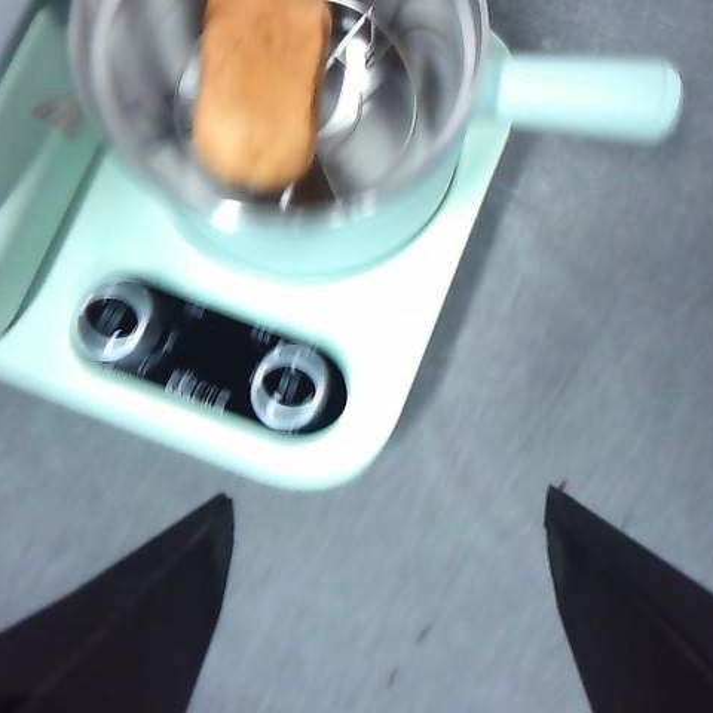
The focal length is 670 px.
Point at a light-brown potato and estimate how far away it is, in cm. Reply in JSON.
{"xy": [262, 45], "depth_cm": 25.7}
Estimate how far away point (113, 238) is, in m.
0.324
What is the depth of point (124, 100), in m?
0.253
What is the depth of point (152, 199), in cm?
32.7
